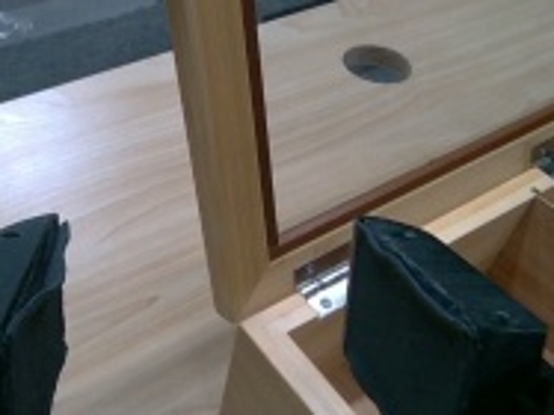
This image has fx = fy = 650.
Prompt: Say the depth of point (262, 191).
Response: 8.5 inches

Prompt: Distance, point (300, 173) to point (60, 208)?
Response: 6.3 inches

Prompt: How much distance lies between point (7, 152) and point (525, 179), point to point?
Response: 11.0 inches

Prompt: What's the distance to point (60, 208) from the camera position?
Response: 13.7 inches

